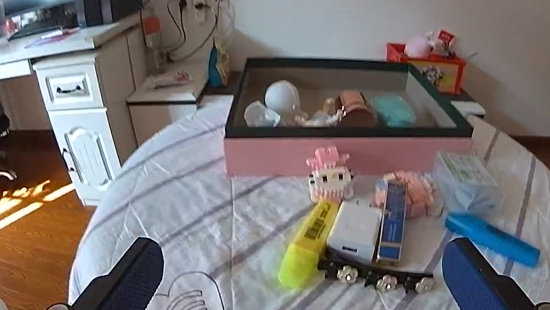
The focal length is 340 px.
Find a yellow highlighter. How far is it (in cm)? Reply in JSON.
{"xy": [305, 246], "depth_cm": 25.9}
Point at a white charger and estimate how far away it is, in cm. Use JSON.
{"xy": [353, 230], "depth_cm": 27.0}
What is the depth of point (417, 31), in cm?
148.7
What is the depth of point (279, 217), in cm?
30.9
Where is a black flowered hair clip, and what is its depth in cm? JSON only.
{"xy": [377, 279], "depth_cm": 23.9}
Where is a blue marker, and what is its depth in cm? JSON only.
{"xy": [492, 238], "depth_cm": 26.6}
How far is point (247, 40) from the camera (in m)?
1.491
